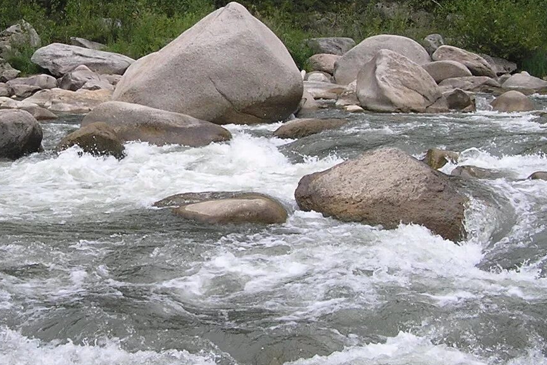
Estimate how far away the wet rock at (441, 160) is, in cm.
935.2
